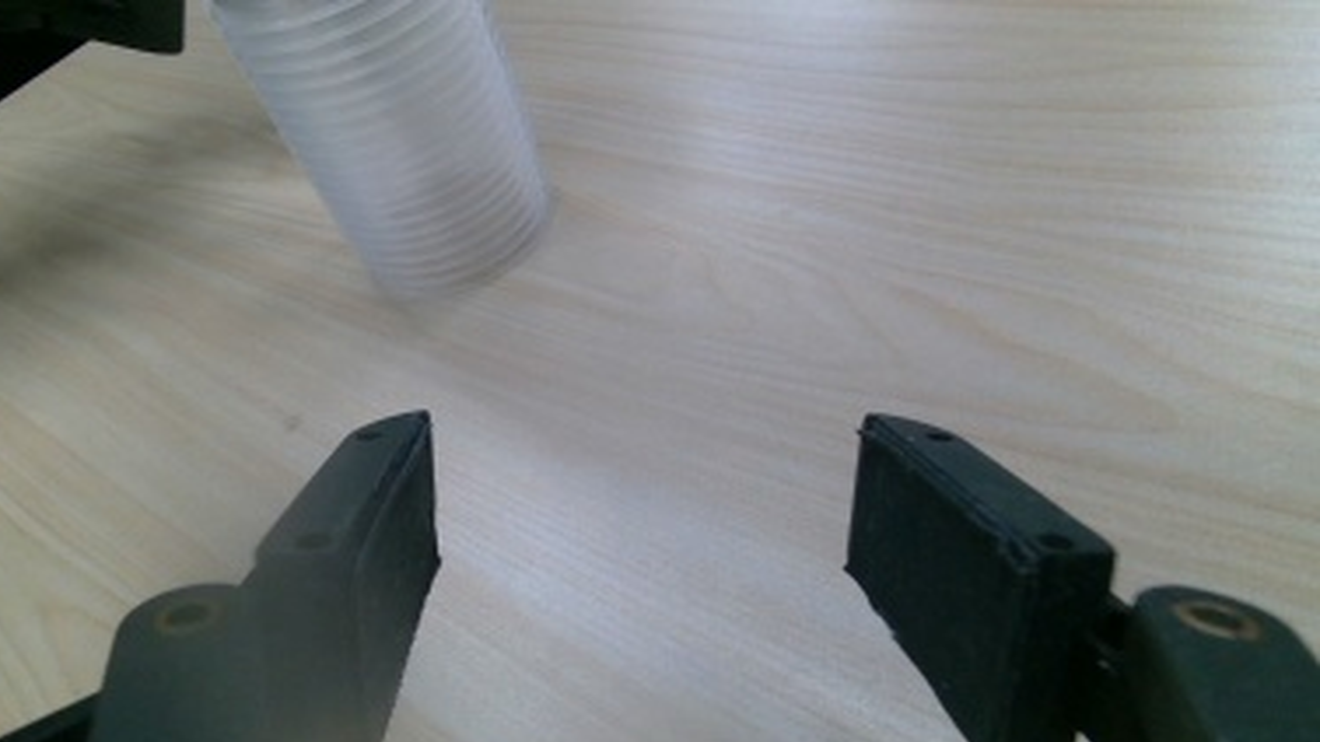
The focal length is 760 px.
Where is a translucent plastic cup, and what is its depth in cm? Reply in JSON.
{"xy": [379, 75], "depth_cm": 19.5}
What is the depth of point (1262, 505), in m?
0.146
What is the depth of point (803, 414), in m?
0.185
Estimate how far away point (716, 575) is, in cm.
16.6
